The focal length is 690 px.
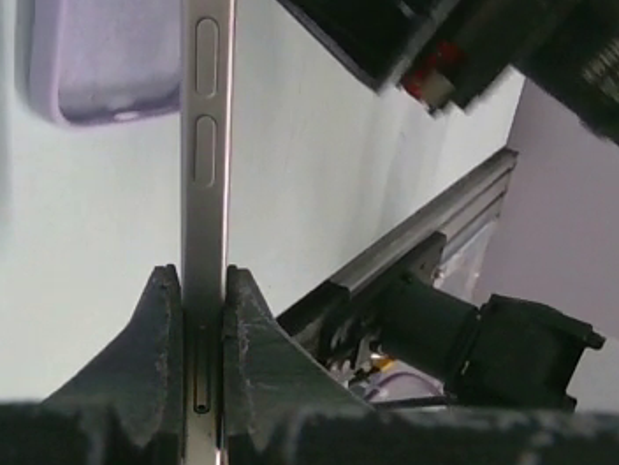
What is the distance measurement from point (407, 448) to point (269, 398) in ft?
0.150

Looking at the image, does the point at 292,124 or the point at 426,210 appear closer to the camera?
the point at 292,124

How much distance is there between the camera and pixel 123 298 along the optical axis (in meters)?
0.271

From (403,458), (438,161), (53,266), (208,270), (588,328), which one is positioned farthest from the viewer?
(438,161)

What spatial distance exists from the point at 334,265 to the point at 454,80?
0.853 feet

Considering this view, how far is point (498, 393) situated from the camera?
1.567ft

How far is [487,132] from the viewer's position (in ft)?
2.138

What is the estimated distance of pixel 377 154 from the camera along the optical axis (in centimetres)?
44.5

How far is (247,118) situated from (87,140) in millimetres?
93

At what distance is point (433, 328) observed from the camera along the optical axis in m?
0.516

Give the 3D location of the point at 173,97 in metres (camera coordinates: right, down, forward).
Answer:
(-0.051, -0.050, 0.250)

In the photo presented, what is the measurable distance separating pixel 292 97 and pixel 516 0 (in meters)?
0.151

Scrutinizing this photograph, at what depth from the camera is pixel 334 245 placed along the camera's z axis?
1.450 ft

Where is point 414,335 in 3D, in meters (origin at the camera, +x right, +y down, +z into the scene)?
(0.075, 0.075, 0.521)

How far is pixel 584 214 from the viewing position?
77.0 cm

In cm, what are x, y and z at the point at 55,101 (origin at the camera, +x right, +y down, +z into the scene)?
(-7.7, -4.0, 19.9)

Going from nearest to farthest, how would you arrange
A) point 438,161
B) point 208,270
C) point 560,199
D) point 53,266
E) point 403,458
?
point 403,458
point 208,270
point 53,266
point 438,161
point 560,199

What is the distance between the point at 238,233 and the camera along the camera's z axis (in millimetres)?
330

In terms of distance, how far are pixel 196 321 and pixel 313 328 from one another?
343 millimetres

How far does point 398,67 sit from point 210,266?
0.394ft

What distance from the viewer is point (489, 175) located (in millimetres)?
715

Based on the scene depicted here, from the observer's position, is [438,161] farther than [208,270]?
Yes
